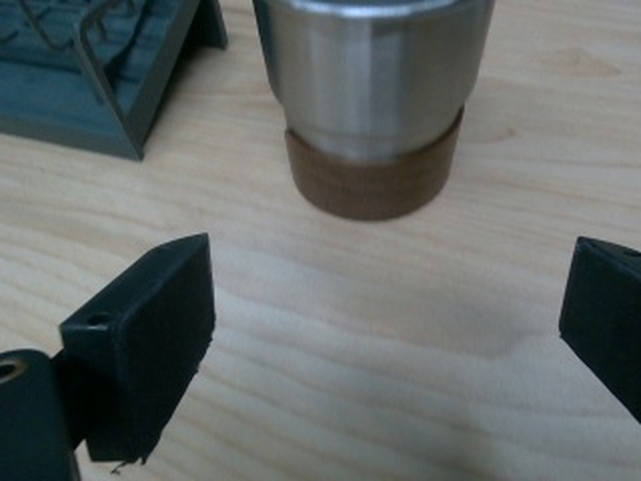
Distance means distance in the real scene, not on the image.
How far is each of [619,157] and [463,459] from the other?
14.3 cm

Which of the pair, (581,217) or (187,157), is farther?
(187,157)

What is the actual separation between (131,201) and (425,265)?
122mm

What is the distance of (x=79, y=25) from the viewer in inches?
5.92

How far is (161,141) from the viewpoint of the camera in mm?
204

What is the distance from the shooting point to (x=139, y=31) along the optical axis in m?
0.205

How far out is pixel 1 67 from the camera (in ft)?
0.697

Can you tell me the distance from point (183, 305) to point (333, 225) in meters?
0.097

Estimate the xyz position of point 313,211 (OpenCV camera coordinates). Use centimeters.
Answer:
(-0.2, -1.2, 17.3)

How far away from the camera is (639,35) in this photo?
22.8 centimetres

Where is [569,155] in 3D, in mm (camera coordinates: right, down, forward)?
(107, -36, 180)

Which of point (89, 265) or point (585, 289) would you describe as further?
point (89, 265)

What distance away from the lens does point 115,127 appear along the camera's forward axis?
0.619 ft

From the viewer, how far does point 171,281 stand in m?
0.074

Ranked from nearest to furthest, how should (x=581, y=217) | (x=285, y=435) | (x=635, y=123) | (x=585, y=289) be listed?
(x=585, y=289)
(x=285, y=435)
(x=581, y=217)
(x=635, y=123)

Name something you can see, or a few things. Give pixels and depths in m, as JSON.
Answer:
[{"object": "cup", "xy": [373, 91], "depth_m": 0.118}]

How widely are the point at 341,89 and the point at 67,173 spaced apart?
0.141m

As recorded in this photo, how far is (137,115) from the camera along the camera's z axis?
0.192m
